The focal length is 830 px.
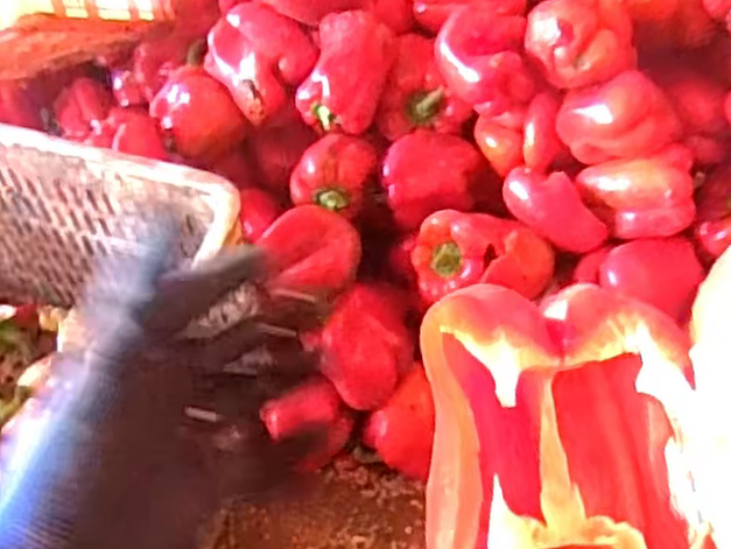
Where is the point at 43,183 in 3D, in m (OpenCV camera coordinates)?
(-0.288, -0.081, 0.745)

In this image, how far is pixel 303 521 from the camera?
80.0 cm

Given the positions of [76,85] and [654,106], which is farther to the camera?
[76,85]

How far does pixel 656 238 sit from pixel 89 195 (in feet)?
1.681

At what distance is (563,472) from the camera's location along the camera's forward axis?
0.292m

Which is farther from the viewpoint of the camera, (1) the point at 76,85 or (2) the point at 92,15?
(1) the point at 76,85

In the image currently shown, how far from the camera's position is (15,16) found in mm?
749

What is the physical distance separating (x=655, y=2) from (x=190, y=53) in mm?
506

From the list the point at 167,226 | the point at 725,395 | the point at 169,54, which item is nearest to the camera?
the point at 725,395

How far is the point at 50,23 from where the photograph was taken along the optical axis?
2.547 feet

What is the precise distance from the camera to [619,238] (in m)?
0.768

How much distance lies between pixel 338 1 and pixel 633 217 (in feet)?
1.161

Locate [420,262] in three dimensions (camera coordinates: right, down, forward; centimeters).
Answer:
(5.0, -1.1, 76.4)

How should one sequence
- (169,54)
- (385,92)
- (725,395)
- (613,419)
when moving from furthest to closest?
(169,54) → (385,92) → (613,419) → (725,395)

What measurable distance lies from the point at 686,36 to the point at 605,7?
12.3 centimetres

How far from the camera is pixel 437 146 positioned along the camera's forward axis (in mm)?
792

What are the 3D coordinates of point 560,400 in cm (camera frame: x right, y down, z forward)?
(7.6, 4.9, 32.6)

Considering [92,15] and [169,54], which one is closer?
[92,15]

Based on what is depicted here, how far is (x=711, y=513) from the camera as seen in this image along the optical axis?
0.269 meters

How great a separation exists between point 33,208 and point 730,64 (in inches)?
27.00

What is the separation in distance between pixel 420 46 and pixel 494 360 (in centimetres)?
62.9

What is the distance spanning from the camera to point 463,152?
0.800 meters

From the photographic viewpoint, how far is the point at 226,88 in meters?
0.825
